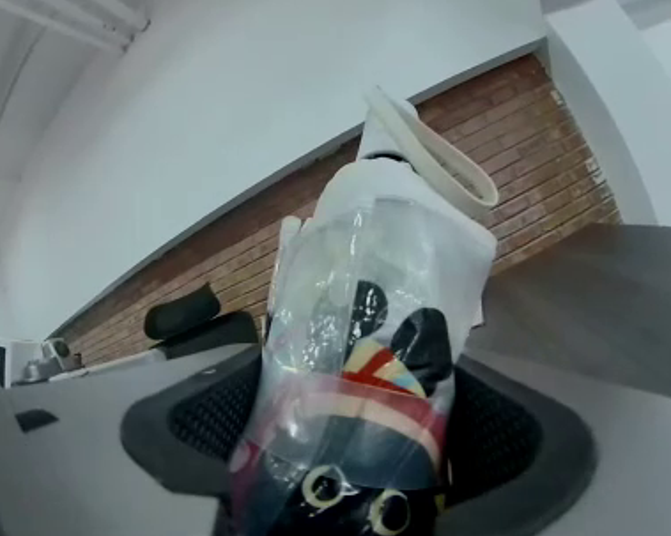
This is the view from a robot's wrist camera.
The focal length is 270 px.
* **the point at (549, 338) observed depth:** 40 cm
* **the point at (406, 55) distance from viewpoint:** 75 cm
* **the point at (277, 18) depth value:** 85 cm
